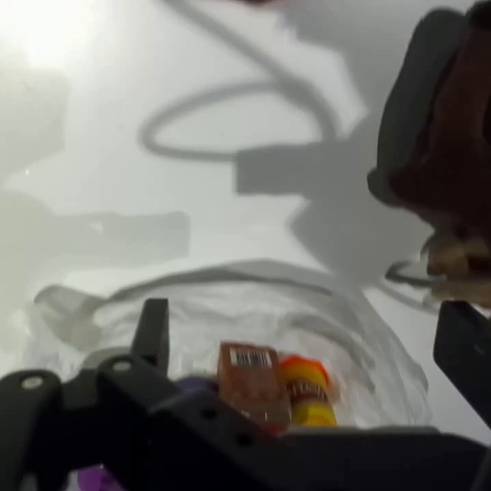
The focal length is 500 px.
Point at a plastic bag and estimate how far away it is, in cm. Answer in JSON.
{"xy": [230, 305], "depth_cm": 33.3}
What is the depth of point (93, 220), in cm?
34.7
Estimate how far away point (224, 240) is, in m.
0.359
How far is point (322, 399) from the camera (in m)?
0.387
